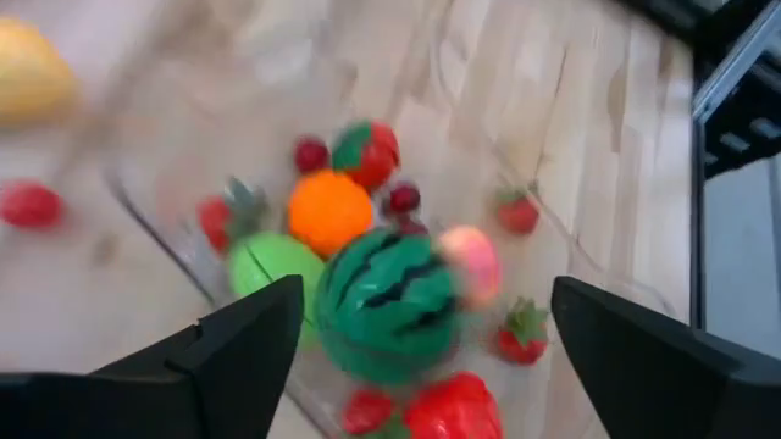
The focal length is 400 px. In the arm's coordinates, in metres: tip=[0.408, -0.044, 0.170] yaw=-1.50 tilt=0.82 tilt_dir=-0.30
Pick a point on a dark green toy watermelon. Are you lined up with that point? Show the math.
Dark green toy watermelon: pixel (389, 304)
Where the gripper would land if lowered straight down: (360, 327)
Error right in the picture ≈ 0.011 m
Error up in the picture ≈ 0.009 m
Picture right, in the arm's axes = (cos(yaw), sin(yaw)) = (cos(-1.50), sin(-1.50)) = (0.071, -0.997)
Picture up, in the arm's axes = (-sin(yaw), cos(yaw)) = (0.997, 0.071)
Move = error right × picture right + error up × picture up = 0.011 × (0.071, -0.997) + 0.009 × (0.997, 0.071) = (0.010, -0.010) m
Goal = tip + move = (0.408, -0.044) + (0.010, -0.010) = (0.418, -0.054) m
Distance to move = √(0.010² + (-0.010)²) = 0.014 m
Lined up (within 0.02 m)? 0.014 < 0.02, so yes
